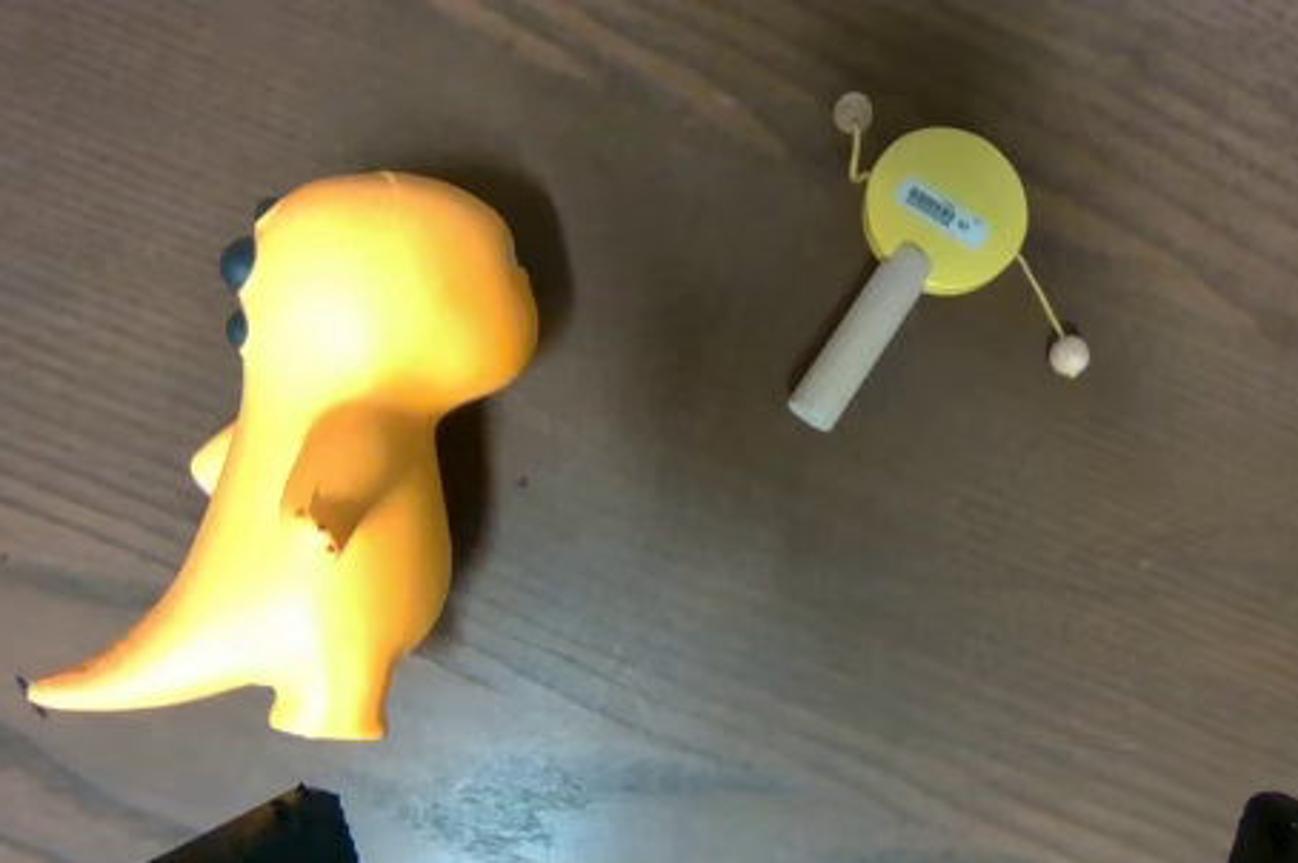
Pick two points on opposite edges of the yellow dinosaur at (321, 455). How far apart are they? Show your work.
Actual span ≈ 13.1 cm
Edge pixels: (213, 693), (445, 186)
Span in pixels = √((445 - 213)² + (693 - 186)²) = 558 px
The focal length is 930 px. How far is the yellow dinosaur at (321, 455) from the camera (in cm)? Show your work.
Distance = focal length · actual span / span in pixels = 930 · 13.1 / 558 = 21.8 cm
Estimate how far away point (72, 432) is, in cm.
26.0
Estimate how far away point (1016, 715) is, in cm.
28.6
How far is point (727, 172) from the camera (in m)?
0.280
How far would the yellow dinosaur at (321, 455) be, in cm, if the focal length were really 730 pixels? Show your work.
Distance = focal length · actual span / span in pixels = 730 · 13.1 / 558 = 17.1 cm
